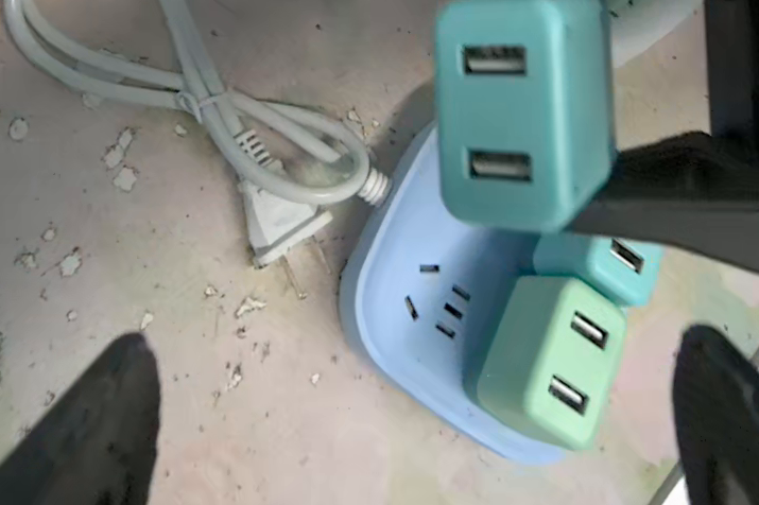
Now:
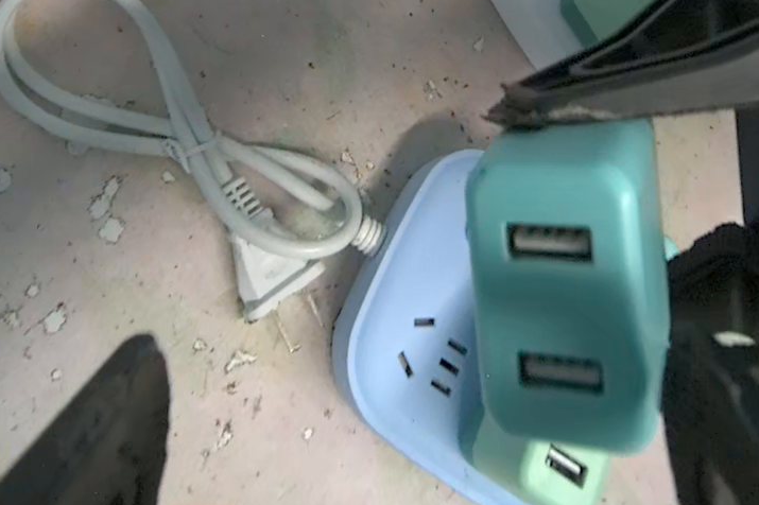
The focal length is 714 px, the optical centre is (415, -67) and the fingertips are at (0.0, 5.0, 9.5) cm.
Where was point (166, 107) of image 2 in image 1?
[178, 61]
